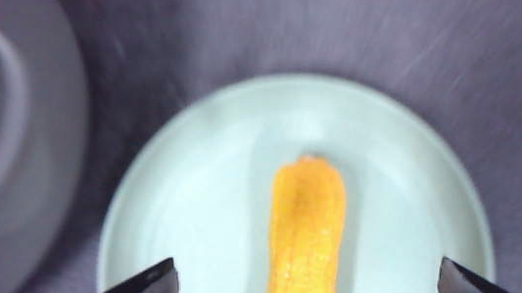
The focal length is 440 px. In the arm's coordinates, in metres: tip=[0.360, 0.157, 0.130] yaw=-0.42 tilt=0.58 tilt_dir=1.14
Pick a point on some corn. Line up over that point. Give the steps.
Corn: at (304, 283)
Where the gripper would land: (306, 272)
Gap right in the image ≈ -0.001 m
Gap up in the image ≈ -0.005 m
Image right, in the arm's axes = (cos(yaw), sin(yaw)) = (cos(-0.42), sin(-0.42)) = (0.913, -0.408)
Image up, in the arm's axes = (-sin(yaw), cos(yaw)) = (0.408, 0.913)
Move = gap right * image right + gap up * image up = -0.001 * (0.913, -0.408) + (-0.005) * (0.408, 0.913) = (-0.003, -0.004) m
Target = tip + move = (0.360, 0.157) + (-0.003, -0.004) = (0.357, 0.153) m
Length of the move = sqrt((-0.003)^2 + (-0.004)^2) = 0.005 m
Lined up to begin with (within 0.02 m)? 0.005 < 0.02, so yes
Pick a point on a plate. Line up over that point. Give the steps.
Plate: at (419, 205)
Where the gripper would land: (306, 272)
Gap right in the image ≈ 0.063 m
Gap up in the image ≈ 0.038 m
Image right, in the arm's axes = (cos(yaw), sin(yaw)) = (cos(-0.42), sin(-0.42)) = (0.913, -0.408)
Image up, in the arm's axes = (-sin(yaw), cos(yaw)) = (0.408, 0.913)
Move = gap right * image right + gap up * image up = 0.063 * (0.913, -0.408) + 0.038 * (0.408, 0.913) = (0.073, 0.009) m
Target = tip + move = (0.360, 0.157) + (0.073, 0.009) = (0.433, 0.166) m
Length of the move = sqrt(0.073^2 + 0.009^2) = 0.074 m
Lined up to begin with (within 0.02 m)? 0.074 >= 0.02, so no
